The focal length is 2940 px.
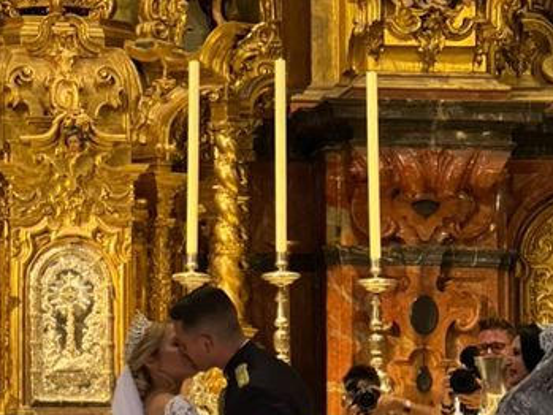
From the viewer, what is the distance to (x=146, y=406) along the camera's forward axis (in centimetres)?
922

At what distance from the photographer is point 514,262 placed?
14.7 m

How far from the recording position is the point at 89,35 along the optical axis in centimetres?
1364

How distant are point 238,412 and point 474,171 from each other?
570 centimetres

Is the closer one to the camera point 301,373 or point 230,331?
point 230,331

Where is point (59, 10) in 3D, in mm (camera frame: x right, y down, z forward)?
(-1012, -920, 13695)

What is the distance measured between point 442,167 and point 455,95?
1.16ft

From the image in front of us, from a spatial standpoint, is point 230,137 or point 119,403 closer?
point 119,403

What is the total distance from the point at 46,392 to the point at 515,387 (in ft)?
14.7

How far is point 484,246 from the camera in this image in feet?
47.7

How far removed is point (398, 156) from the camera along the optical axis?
565 inches

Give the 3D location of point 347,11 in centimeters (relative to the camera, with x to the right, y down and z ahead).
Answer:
(36, -99, 1486)

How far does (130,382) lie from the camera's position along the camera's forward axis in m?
9.27

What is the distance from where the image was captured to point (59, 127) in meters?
13.5

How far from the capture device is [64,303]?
44.4ft

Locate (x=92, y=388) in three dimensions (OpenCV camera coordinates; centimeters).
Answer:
(-84, 83, 1345)

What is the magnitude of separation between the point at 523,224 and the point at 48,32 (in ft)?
9.21

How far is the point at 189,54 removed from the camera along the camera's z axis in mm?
14188

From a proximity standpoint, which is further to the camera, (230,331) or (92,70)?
(92,70)

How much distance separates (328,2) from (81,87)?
192cm

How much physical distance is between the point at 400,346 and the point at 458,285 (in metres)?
0.43
